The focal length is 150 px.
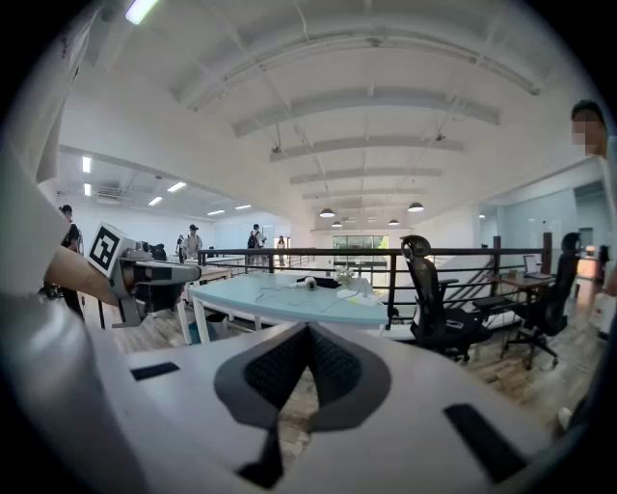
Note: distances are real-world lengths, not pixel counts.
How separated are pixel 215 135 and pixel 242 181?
1.282m

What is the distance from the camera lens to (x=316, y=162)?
4.283m

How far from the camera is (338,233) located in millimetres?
6603

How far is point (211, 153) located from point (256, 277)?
2.830 metres

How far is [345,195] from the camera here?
594.2cm

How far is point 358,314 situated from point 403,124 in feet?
13.500

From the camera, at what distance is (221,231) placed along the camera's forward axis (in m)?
5.786

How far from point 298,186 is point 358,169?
8.027 feet

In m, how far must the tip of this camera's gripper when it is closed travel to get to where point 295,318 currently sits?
0.564

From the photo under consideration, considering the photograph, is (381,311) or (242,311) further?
(242,311)

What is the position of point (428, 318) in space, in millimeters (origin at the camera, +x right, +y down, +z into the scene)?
(847, 513, 809)

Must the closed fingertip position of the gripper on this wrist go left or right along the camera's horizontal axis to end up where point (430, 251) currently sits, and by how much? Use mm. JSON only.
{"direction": "right", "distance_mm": 748}

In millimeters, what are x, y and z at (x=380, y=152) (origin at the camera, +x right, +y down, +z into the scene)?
(2077, -2788, 3625)

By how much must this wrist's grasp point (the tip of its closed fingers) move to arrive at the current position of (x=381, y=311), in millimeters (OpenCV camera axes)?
(321, 230, 469)

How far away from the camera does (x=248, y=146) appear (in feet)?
10.187

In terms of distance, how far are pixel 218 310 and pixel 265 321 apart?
2.925 ft

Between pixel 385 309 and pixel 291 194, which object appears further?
pixel 291 194

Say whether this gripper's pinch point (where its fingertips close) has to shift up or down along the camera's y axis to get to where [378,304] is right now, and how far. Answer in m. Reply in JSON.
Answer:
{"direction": "down", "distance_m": 0.227}

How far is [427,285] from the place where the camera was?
0.776 m

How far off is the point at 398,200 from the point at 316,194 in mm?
3699

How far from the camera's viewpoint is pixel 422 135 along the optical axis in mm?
2556

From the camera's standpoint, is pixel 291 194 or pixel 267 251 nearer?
pixel 267 251

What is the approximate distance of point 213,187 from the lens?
2.617 metres

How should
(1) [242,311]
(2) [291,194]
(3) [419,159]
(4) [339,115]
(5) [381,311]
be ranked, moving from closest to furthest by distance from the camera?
(5) [381,311] < (1) [242,311] < (4) [339,115] < (3) [419,159] < (2) [291,194]

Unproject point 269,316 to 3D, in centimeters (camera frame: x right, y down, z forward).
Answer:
(-19.4, 33.5, 64.6)

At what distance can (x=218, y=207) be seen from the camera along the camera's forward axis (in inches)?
216.27

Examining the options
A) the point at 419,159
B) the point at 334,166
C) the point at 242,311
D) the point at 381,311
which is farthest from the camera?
the point at 334,166
